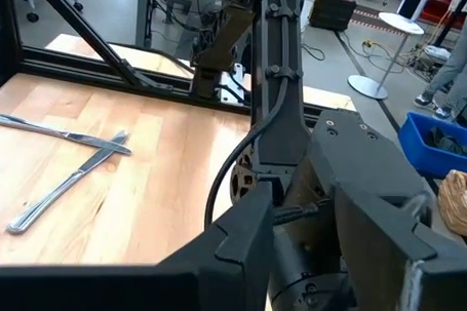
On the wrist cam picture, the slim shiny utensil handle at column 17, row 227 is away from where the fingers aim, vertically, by 180 millimeters down.
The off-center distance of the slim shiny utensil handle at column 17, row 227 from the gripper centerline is 318 millimeters left.
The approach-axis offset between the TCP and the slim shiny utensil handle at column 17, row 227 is 241 millimeters.
